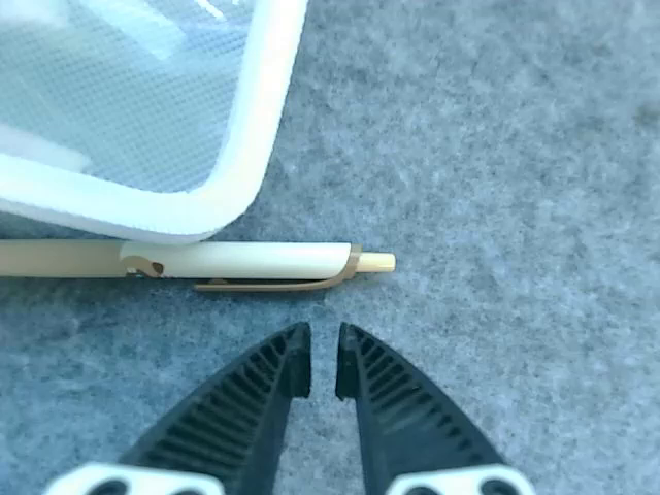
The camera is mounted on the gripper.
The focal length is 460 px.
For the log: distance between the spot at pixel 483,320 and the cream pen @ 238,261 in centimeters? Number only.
7.5
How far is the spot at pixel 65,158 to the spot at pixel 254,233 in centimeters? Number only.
6.1
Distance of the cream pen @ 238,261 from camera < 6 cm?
nope
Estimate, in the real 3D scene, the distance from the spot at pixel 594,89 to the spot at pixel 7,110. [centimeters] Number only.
18.8
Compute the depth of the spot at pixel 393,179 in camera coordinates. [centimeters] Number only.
14.7
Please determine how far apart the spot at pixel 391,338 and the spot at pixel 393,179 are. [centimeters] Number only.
4.9
